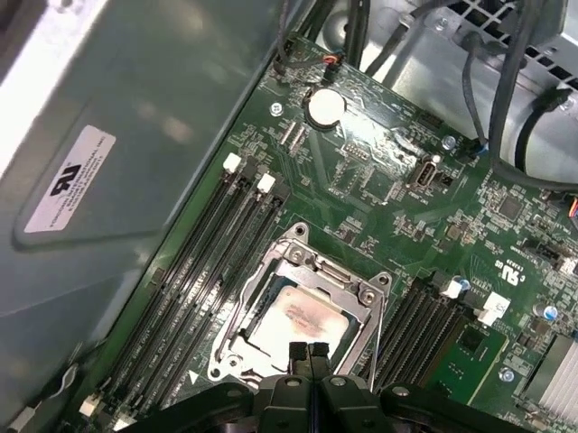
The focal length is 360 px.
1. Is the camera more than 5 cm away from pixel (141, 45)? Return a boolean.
True
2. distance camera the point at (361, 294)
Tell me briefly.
Looks like 19.9 cm.
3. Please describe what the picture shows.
The picture shows a black gripper over a green computer motherboard with a processor socket, memory slots and cables inside a metal chassis.
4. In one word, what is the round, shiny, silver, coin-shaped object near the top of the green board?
Battery
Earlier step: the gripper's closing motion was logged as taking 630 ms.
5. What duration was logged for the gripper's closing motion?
The logged duration of the closing motion was 630 ms.
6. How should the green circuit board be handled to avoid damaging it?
It should be held by its edges while taking precautions against static discharge.
